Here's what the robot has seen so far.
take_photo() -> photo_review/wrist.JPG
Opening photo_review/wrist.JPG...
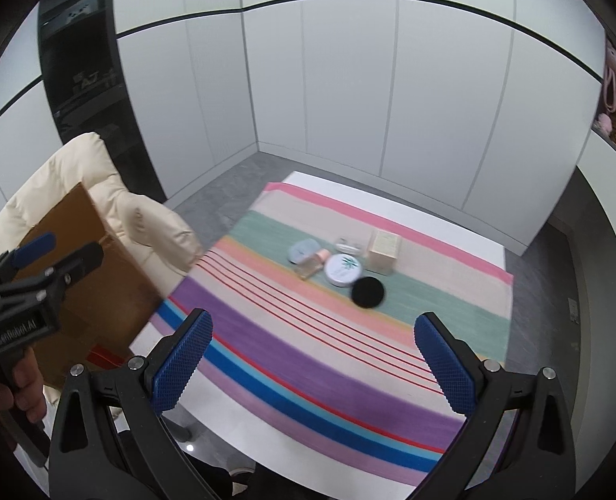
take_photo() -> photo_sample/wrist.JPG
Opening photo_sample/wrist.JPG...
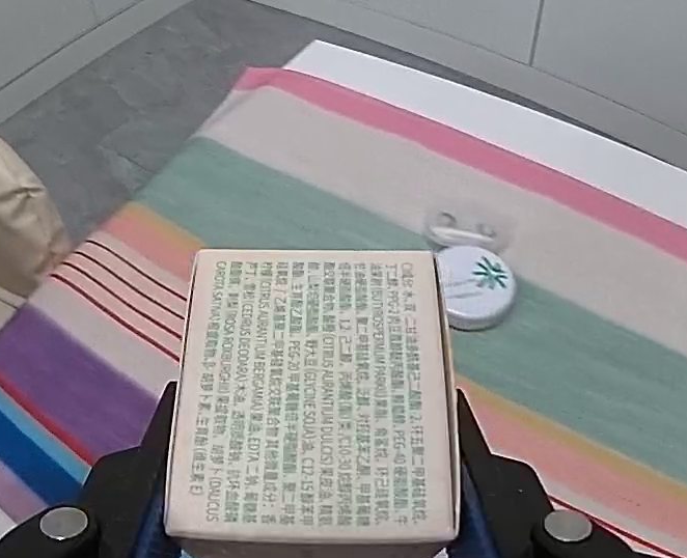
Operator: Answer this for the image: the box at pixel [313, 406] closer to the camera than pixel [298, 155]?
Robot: yep
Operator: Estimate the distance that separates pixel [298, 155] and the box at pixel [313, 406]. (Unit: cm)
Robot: 40.0 centimeters
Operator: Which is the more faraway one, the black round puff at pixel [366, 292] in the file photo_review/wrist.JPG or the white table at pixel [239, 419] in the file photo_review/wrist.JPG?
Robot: the black round puff
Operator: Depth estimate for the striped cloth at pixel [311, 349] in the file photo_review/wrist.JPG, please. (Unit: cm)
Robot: 31.3 centimeters
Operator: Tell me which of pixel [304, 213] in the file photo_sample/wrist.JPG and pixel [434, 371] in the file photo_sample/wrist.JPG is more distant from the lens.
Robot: pixel [304, 213] in the file photo_sample/wrist.JPG
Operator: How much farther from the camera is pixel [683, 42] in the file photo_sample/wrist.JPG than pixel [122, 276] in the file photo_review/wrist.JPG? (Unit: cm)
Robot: 68.0 centimeters
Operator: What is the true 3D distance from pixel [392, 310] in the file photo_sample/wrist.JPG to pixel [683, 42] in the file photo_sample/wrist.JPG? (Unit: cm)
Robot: 111.8 centimeters
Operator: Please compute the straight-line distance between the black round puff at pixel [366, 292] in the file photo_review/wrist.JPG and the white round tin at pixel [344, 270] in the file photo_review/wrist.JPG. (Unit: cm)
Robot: 5.0 centimeters
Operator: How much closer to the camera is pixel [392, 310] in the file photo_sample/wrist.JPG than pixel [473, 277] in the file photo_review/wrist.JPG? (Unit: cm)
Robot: 26.5 centimeters
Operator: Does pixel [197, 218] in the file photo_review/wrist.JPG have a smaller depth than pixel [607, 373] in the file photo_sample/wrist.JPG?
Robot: nope
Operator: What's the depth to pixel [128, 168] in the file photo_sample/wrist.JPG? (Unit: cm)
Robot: 113.9 centimeters
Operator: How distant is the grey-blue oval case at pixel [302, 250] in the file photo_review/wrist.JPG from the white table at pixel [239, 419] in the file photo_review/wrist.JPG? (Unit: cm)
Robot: 28.5 centimeters
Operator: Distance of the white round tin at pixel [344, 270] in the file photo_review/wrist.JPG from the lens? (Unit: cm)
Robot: 37.8 centimeters
